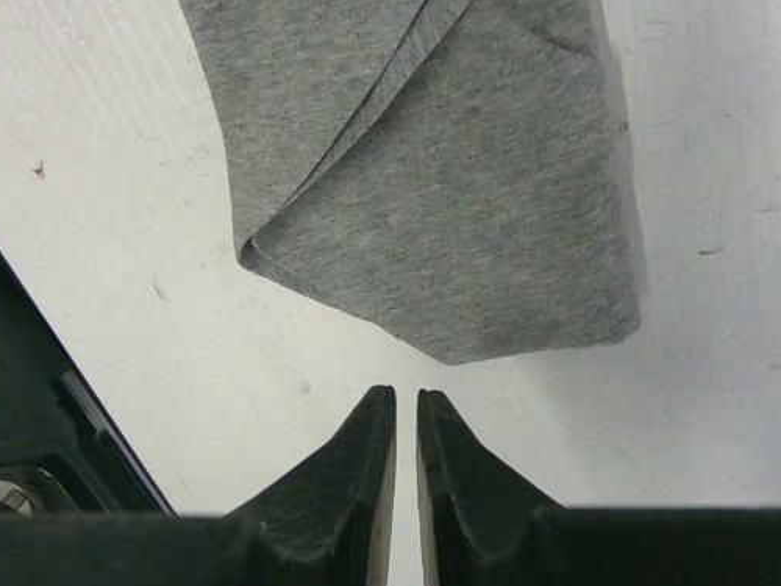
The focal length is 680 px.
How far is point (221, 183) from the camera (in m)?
0.19
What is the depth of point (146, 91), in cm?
18.2
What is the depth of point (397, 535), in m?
0.26
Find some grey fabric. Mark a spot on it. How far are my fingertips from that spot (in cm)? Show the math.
Where the fingertips would meet: pixel (402, 404), depth ≈ 14.9 cm
Grey fabric: pixel (400, 63), depth ≈ 15.0 cm
Ahead = object depth - fingertip depth = 15.0 - 14.9 = 0.1 cm
Right of the fingertips ≈ -0.1 cm
Down from the fingertips ≈ -7.5 cm
Total distance = sqrt(ahead^2 + right^2 + down^2) = sqrt(0.1^2 + (-0.1)^2 + (-7.5)^2) = 7.5 cm
